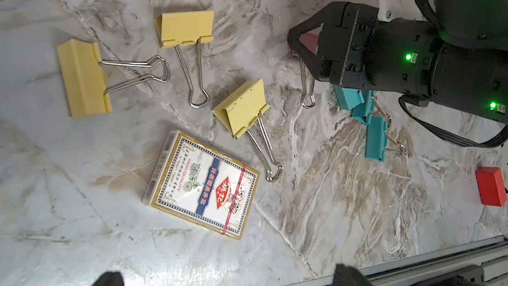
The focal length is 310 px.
Moving straight at a fixed speed, which of the teal clip @ <351, 98> or the pale yellow binder clip @ <89, 92> would take the camera fewer seconds to touch?

The pale yellow binder clip.

If this image were split down the middle into two tiles, which tile would hold the teal clip @ <351, 98>, left or right?

Right.

If a visual-servo error is the pale yellow binder clip @ <89, 92>'s pixel position minus the teal clip @ <351, 98>'s, does the x part of that error point left or right?

Left.

